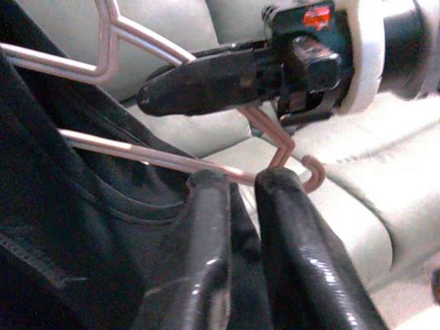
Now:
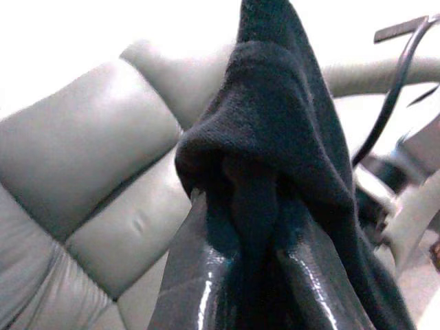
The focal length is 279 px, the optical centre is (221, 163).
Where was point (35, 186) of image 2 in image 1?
hidden
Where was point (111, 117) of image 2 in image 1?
[148, 15]
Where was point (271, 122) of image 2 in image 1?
moved
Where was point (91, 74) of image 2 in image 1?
out of view
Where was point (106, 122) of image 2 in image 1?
[143, 19]
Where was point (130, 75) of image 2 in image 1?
out of view
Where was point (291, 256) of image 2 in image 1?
on the gripper
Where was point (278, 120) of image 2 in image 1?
moved
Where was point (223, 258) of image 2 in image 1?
moved
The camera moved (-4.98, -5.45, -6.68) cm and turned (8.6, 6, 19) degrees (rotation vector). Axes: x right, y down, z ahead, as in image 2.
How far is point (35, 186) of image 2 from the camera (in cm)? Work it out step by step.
Match in image 1: hidden, so can't triangulate
Depth by eye ≈ 81.6 cm
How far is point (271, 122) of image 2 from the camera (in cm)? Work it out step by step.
Match in image 1: it moved, so can't triangulate
Depth by eye ≈ 6.3 cm
